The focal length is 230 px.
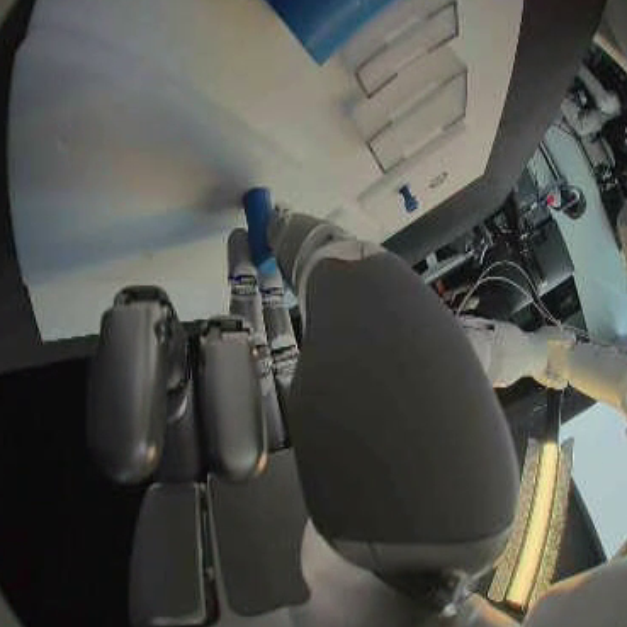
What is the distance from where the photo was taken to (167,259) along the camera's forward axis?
141 mm

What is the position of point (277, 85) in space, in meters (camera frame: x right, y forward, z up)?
(-0.017, 0.081, 0.080)

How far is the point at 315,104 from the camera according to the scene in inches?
3.82

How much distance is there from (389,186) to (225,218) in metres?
0.14

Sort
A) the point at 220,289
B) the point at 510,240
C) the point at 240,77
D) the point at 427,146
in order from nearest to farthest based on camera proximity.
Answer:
1. the point at 240,77
2. the point at 427,146
3. the point at 220,289
4. the point at 510,240

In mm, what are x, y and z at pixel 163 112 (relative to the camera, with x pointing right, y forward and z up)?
(-60, 66, 63)

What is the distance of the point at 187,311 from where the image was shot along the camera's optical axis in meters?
0.24

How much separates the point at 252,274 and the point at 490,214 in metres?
0.74

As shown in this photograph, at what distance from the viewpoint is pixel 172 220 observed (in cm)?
11.5

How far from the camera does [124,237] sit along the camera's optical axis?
10.3 cm

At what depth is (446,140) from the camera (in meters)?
0.15

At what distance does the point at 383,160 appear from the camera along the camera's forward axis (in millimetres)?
128

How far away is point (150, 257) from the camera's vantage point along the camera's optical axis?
5.10 inches

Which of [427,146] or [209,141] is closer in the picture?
[209,141]

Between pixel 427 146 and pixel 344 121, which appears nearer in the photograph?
pixel 344 121

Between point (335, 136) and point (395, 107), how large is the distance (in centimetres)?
3.8

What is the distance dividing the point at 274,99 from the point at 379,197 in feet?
0.45

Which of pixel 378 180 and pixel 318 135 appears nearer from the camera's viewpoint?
pixel 318 135

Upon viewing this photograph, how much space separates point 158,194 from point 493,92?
0.797 ft

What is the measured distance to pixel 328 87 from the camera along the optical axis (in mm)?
91

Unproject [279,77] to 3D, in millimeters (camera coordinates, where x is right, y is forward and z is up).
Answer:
(-16, 78, 81)

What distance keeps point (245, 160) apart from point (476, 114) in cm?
19.0

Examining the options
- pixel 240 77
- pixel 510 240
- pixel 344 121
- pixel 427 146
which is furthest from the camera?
pixel 510 240
